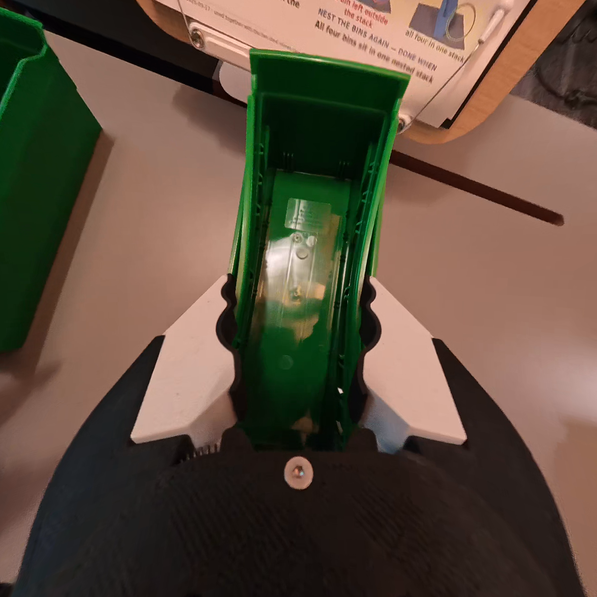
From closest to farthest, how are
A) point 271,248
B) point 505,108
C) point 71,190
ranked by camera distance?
point 271,248 < point 71,190 < point 505,108

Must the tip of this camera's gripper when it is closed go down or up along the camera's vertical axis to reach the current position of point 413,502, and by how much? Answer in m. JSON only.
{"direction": "down", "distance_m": 0.052}

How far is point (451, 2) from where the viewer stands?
18.1 cm

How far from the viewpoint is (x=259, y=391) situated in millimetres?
192

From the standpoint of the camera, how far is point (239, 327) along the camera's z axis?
0.15 meters

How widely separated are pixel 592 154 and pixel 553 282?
0.737 feet

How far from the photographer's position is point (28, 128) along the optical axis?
211 millimetres

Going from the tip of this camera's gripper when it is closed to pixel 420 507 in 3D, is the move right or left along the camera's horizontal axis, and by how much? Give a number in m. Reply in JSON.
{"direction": "right", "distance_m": 0.022}

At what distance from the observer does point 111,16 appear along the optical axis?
308 millimetres

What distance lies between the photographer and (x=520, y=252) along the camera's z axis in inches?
14.22

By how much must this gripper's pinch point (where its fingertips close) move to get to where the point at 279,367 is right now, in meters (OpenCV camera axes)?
(-0.015, 0.068, 0.043)

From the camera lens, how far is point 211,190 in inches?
12.19

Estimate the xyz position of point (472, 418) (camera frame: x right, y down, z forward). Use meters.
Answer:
(0.044, 0.030, 0.063)

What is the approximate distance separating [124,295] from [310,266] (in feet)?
0.73

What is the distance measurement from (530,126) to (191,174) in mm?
503

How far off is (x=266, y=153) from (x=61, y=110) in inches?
8.22

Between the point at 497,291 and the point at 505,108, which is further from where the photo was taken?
the point at 505,108

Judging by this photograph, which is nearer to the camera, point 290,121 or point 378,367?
point 378,367

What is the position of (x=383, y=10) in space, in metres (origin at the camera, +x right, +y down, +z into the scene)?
(0.064, -0.218, 0.189)

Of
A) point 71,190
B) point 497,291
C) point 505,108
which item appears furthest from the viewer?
point 505,108

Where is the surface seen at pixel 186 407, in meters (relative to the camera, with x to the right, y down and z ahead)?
(-0.029, 0.029, 0.065)

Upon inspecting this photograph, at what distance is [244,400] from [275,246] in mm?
157

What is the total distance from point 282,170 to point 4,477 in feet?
1.38

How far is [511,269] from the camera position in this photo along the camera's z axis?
357 mm

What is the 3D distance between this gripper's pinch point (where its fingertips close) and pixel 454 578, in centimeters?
13.0

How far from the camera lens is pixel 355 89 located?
0.17 m

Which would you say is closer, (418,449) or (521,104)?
(418,449)
